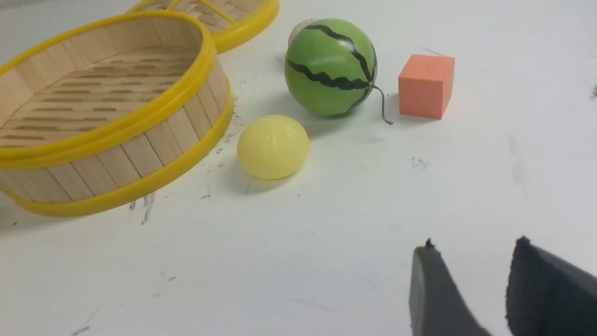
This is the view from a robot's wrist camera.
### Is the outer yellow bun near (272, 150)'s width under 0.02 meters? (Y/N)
N

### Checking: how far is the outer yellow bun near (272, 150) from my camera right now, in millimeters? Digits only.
310

